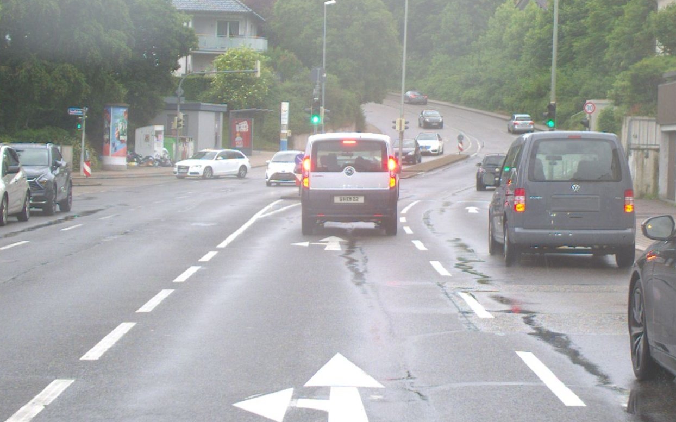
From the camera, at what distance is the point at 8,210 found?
35.9 meters

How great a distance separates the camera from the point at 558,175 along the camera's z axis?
24.3 metres

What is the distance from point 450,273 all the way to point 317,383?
11022mm

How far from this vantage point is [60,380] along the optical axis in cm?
1225

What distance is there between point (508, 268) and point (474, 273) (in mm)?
1410

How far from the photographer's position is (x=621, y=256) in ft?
81.5

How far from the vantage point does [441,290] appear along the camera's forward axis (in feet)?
66.6

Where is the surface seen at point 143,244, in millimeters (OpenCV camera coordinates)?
(-3052, 522, 29254)

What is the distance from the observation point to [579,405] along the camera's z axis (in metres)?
11.4

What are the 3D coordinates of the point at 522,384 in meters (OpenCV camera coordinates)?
(1.22, 1.14, 12.35)

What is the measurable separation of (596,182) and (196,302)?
24.7 ft

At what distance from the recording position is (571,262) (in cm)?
2454

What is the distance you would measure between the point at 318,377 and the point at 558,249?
12.9 metres

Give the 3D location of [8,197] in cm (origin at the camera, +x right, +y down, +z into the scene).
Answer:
(-635, -25, 3587)

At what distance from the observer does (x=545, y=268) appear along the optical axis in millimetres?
24517

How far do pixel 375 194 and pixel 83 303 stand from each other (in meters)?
15.1

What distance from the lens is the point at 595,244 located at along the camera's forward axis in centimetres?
2409

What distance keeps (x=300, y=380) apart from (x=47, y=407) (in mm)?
1977
